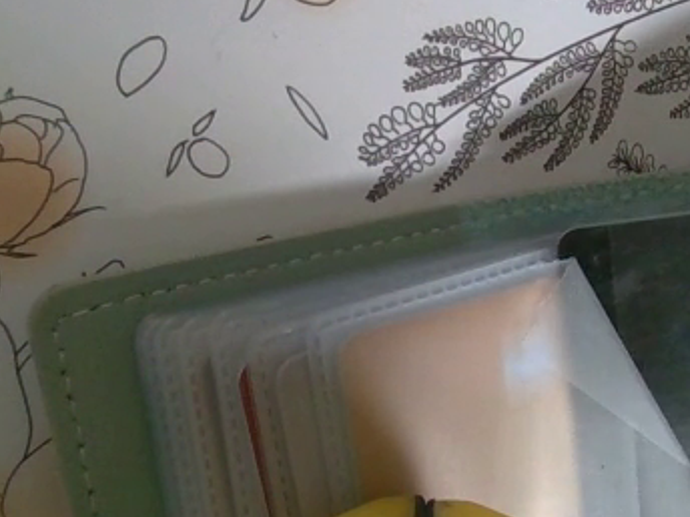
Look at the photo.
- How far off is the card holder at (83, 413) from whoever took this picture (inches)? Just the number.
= 4.0
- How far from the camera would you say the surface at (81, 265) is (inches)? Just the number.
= 3.9
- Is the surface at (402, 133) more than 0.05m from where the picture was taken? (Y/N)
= Y.
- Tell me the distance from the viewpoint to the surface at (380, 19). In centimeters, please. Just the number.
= 10.8
